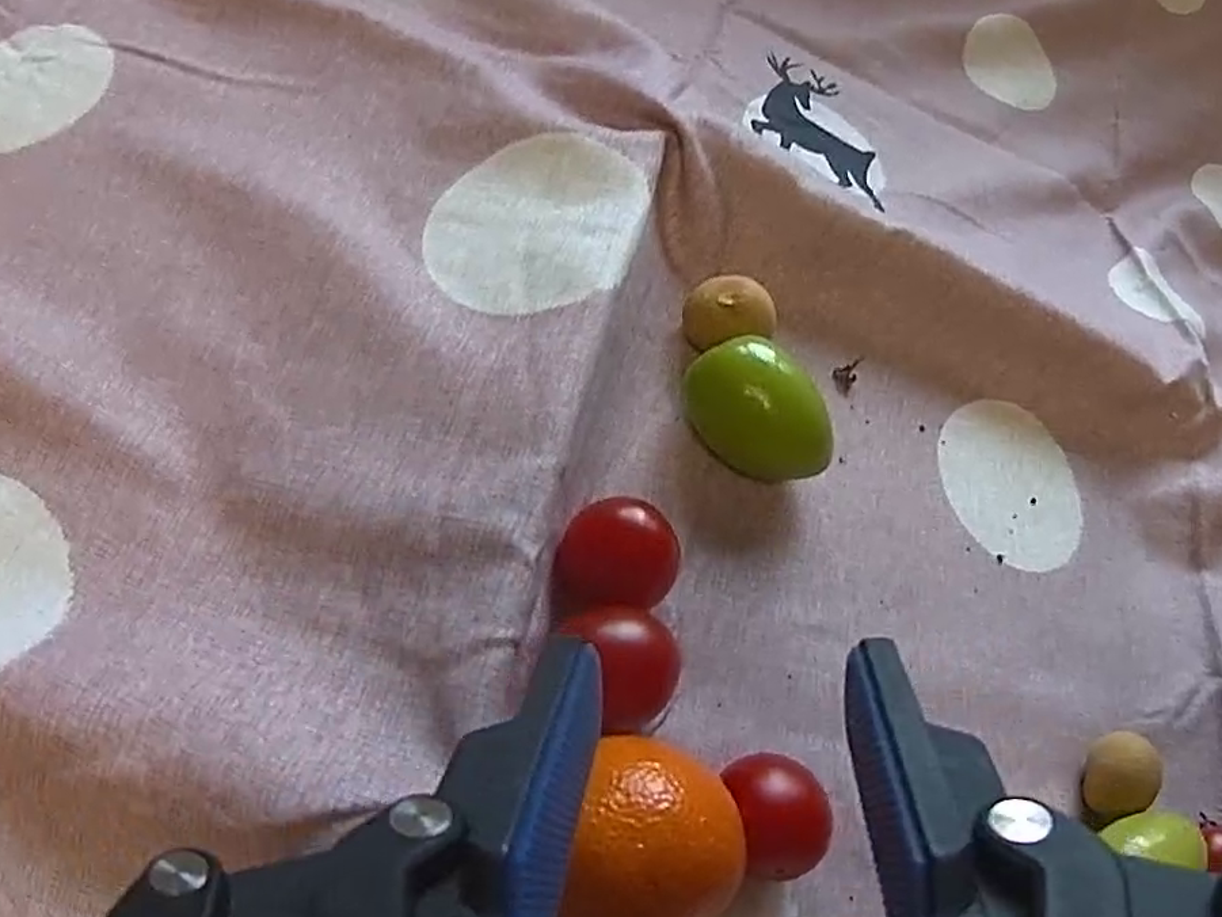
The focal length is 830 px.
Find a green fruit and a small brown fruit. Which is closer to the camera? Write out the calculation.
Green fruit: at (754, 407), depth ≈ 21.8 cm
Small brown fruit: at (727, 311), depth ≈ 24.2 cm
Comparison: 21.8 < 24.2
Closer: green fruit
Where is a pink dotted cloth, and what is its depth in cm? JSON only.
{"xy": [191, 271], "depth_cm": 18.6}
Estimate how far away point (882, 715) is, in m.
0.100
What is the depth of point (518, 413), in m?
0.182
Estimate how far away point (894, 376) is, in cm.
28.9
